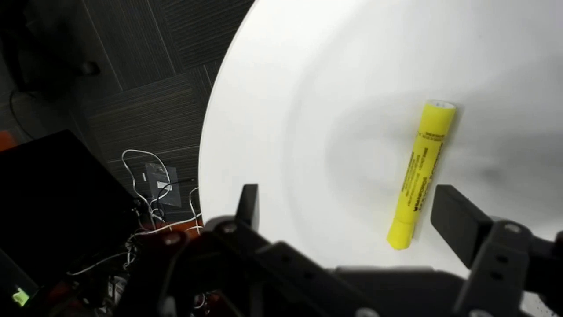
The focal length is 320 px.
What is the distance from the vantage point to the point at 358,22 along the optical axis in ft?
0.690

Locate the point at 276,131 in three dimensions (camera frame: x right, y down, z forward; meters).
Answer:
(-0.006, -0.023, 0.265)

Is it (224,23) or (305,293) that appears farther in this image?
(224,23)

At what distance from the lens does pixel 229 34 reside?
1.018 m

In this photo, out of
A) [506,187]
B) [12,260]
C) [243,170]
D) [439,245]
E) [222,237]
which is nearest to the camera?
[222,237]

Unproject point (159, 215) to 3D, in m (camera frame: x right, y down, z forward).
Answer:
(-0.582, 0.263, 1.501)

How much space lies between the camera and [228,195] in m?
0.313

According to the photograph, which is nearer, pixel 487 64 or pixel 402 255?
pixel 487 64

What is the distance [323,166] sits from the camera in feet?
0.859

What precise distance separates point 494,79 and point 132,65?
4.157 ft

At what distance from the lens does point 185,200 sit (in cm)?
139.5

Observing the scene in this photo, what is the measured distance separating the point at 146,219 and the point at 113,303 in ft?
2.476

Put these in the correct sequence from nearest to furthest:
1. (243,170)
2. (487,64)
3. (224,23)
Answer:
(487,64)
(243,170)
(224,23)

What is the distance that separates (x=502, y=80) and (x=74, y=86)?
62.22 inches

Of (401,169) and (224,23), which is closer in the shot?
(401,169)

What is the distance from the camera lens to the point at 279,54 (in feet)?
0.780

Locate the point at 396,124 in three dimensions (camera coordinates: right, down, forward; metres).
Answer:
(0.079, -0.025, 0.227)

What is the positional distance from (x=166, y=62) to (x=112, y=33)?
0.242 metres

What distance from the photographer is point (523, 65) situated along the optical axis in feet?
0.617

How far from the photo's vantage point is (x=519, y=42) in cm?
18.5

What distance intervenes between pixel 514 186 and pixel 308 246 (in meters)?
0.168

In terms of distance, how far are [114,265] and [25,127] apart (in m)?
0.829

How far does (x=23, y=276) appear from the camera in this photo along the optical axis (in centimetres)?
109.7
